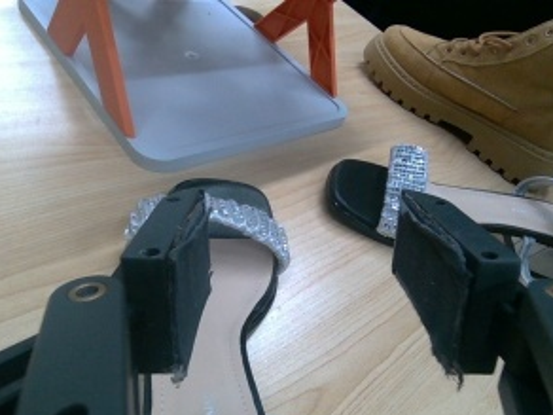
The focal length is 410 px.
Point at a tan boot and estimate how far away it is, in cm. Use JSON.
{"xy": [500, 86], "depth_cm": 43.6}
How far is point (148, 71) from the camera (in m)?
0.365
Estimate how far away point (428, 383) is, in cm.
26.1
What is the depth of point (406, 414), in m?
0.242
